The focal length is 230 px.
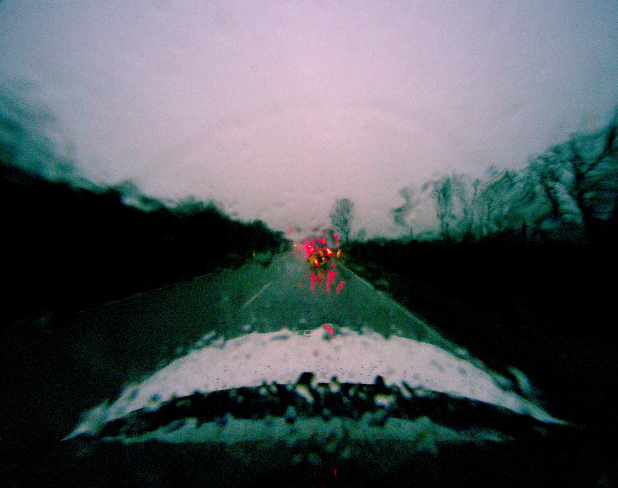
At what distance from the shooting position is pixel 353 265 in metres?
16.1

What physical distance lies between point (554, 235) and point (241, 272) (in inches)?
1732

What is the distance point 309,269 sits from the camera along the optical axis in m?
16.3

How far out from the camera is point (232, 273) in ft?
41.5

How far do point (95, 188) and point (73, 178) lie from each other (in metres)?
4.21

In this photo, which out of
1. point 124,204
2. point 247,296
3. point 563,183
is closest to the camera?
point 247,296

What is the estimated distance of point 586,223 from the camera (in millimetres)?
31860

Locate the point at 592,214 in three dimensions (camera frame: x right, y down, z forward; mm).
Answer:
(38611, -3876, 31954)

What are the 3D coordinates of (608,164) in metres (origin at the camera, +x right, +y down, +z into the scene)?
(34.12, -8.93, 26.72)

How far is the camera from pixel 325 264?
16222mm

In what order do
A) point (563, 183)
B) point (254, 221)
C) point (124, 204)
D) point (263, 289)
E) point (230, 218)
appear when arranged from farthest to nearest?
1. point (254, 221)
2. point (563, 183)
3. point (230, 218)
4. point (124, 204)
5. point (263, 289)

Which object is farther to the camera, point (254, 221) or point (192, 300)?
point (254, 221)

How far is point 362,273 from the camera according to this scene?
458 inches

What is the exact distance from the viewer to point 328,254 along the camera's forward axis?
53.5 ft

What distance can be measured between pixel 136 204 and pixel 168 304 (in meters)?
13.3

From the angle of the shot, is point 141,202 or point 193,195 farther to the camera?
point 193,195

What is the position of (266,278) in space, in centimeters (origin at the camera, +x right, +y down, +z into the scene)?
(-212, 160, 1051)

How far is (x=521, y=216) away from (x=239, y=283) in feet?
169

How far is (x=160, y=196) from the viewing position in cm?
1866

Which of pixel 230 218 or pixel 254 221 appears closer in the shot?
pixel 230 218

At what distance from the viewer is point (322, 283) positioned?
16.2 metres

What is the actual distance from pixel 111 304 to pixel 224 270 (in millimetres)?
8284

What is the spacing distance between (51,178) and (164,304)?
935 cm
